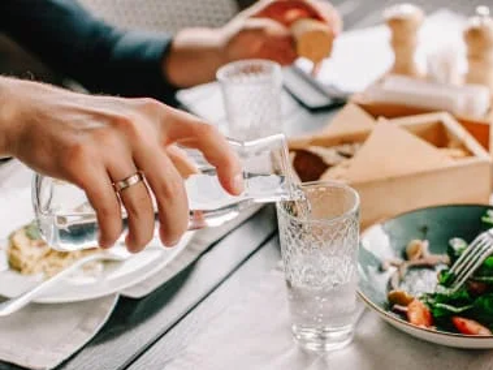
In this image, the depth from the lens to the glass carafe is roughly 0.996m.
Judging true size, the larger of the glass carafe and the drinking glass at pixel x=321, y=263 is the glass carafe.
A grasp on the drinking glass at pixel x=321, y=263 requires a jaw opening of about 0.065m.
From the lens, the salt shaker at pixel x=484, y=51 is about 1.320m away.
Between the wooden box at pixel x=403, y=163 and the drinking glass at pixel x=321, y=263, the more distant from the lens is the wooden box.
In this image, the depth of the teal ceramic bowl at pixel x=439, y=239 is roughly 1.126m.
